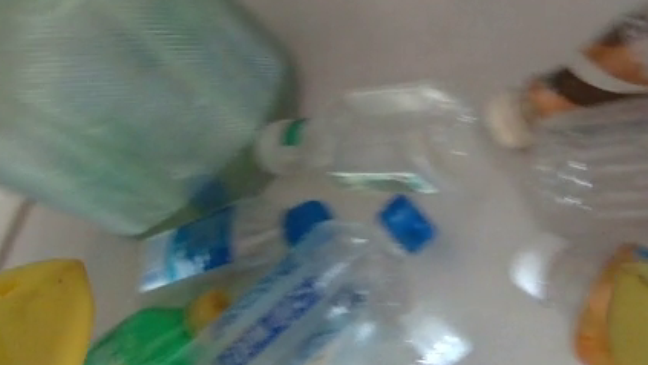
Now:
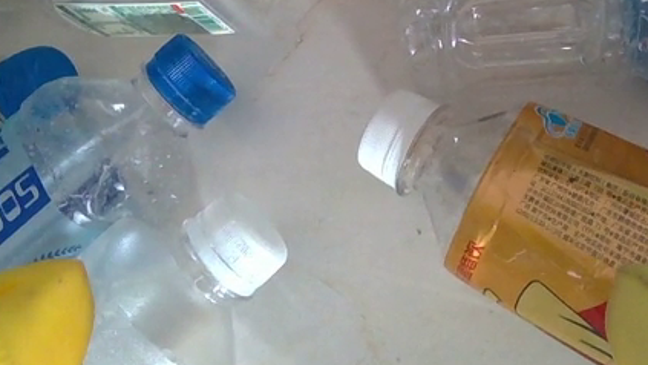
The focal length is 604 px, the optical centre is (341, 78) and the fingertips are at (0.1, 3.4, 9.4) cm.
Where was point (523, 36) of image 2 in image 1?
[626, 195]
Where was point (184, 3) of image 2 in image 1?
[403, 173]
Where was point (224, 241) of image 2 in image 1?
[426, 328]
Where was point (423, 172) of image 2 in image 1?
[560, 290]
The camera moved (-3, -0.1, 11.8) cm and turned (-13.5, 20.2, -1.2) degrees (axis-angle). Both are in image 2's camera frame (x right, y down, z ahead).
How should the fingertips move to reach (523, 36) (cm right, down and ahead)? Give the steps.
Match in image 1: (626, 195)
Lens distortion: small
Corrected for the turn = (626, 195) rotated by (13.5, -20.2, 1.2) degrees = (390, 49)
Disparity in x = 390 - 523 = -133 px
Pixels from centre = 390 - 341 = 49 px
Depth = (focal length * move right - pixels from centre * move ahead) / disparity = (604 * (-3) - 49 * 11.8) / (-133) = (-1812 - 578.2) / (-133) = -2390.2 / (-133) = 18.0 cm
Right of the camera = (x - centre x) * depth / focal length = (523 - 341) * 18.0 / 604 = 5.4 cm
Down from the camera = (y - centre y) * depth / focal length = (36 - 78) * 18.0 / 604 = -1.3 cm
Offset = (right, down, depth) - fingertips = (5.4, -1.3, 18.0) - (0.1, 3.4, 9.4) = (5.3, -4.7, 8.6) cm
Would the fingertips close on that exact spot? no
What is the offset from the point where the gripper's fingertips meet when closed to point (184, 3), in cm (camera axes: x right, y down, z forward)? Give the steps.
Match in image 1: (403, 173)
Lens distortion: small
Corrected for the turn = (403, 173) rotated by (13.5, -20.2, 1.2) degrees = (185, 28)
Disparity in y = 28 - 3 = 25 px
Pixels from centre = 28 - 78 = -50 px
Depth = (focal length * move down - pixels from centre * move ahead) / disparity = (604 * (-0.1) - (-50) * 11.8) / 25 = (-60.4 - (-590)) / 25 = 529.6 / 25 = 21.2 cm
Right of the camera = (x - centre x) * depth / focal length = (184 - 341) * 21.2 / 604 = -5.5 cm
Down from the camera = (y - centre y) * depth / focal length = (3 - 78) * 21.2 / 604 = -2.6 cm
Offset = (right, down, depth) - fingertips = (-5.5, -2.6, 21.2) - (0.1, 3.4, 9.4) = (-5.6, -6.0, 11.8) cm
Would the fingertips close on that exact spot? no
